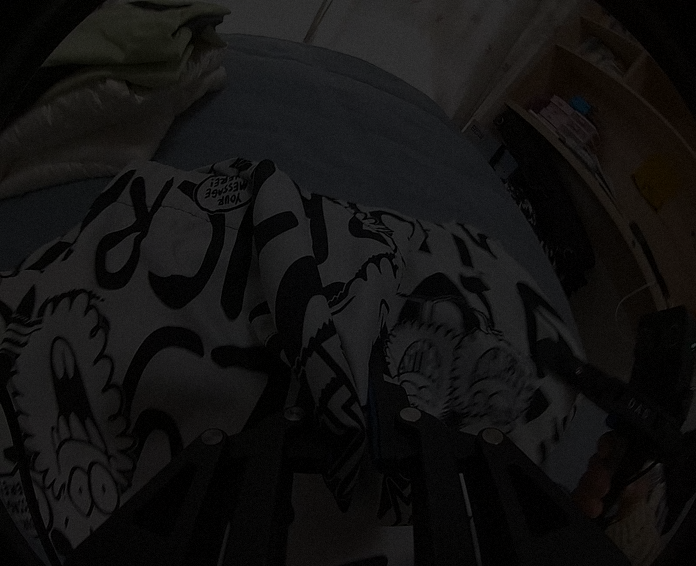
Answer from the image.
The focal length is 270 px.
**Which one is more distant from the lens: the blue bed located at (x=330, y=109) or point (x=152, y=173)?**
The blue bed located at (x=330, y=109).

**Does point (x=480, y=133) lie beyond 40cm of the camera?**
Yes.

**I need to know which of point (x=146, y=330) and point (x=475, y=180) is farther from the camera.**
Point (x=475, y=180).

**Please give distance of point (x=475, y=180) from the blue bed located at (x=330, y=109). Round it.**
Roughly 35cm.

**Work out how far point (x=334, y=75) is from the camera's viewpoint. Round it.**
Roughly 50cm.

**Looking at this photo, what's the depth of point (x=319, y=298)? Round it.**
Roughly 10cm.

